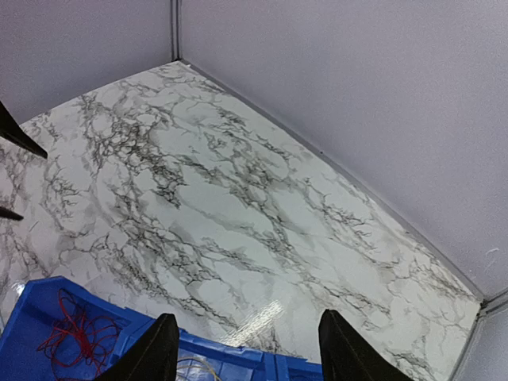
**Question:** My fingers vs the red coil @ (76, 327): how far apart, left to right?
**Answer:** 10 inches to the left.

**Question:** How much do the fingers need to go left or right to get in line with the compartmented blue plastic bin @ (28, 327)?
**Answer:** 10 inches to the left.

**Question:** From this vantage point, how far off is the red coil @ (76, 327)?
**Answer:** 12 inches.

**Question:** Suppose you drive the end effector forward by 4 inches. Would you still come up short of the compartmented blue plastic bin @ (28, 327)? Write 1 for yes and 0 for no.
**Answer:** 0

